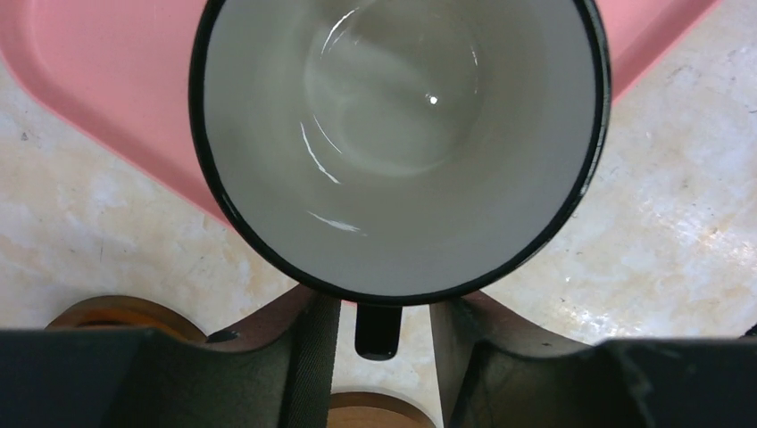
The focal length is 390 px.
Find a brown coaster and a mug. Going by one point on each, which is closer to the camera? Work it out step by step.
Brown coaster: at (361, 409), depth ≈ 24.5 cm
Mug: at (398, 118), depth ≈ 12.3 cm
Comparison: 12.3 < 24.5
Closer: mug
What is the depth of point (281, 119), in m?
0.103
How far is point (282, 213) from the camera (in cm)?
9.1
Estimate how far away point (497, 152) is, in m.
0.102
